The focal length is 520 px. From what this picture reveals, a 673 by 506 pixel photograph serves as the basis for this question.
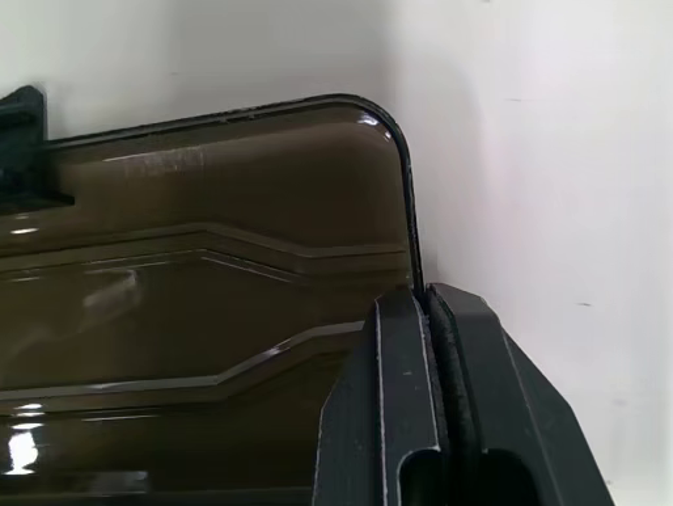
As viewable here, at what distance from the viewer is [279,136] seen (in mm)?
104

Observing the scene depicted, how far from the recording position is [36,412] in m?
0.12

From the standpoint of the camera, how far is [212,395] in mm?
109

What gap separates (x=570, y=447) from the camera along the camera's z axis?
0.06 meters

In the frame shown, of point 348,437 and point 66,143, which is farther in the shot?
point 66,143

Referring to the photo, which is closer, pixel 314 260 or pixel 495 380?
pixel 495 380

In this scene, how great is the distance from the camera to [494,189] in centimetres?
11.0

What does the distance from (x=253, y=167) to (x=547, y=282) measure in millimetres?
66

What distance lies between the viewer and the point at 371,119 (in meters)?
0.10

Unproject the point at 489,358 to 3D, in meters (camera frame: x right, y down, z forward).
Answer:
(0.020, 0.014, 0.068)

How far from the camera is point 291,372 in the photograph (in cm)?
10.5

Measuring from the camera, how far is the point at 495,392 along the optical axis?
6.3 cm

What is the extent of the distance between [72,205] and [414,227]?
0.244 feet

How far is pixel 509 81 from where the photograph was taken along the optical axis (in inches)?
4.36

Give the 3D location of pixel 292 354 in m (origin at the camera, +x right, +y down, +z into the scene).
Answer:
(-0.009, 0.021, 0.106)

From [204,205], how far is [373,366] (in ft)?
0.19

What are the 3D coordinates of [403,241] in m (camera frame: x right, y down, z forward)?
(0.013, -0.002, 0.099)

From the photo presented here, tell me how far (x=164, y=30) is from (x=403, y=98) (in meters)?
0.06

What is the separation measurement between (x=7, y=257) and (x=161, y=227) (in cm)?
3.9

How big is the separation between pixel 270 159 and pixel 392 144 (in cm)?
2.5

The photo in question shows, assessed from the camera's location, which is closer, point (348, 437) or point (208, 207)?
point (348, 437)
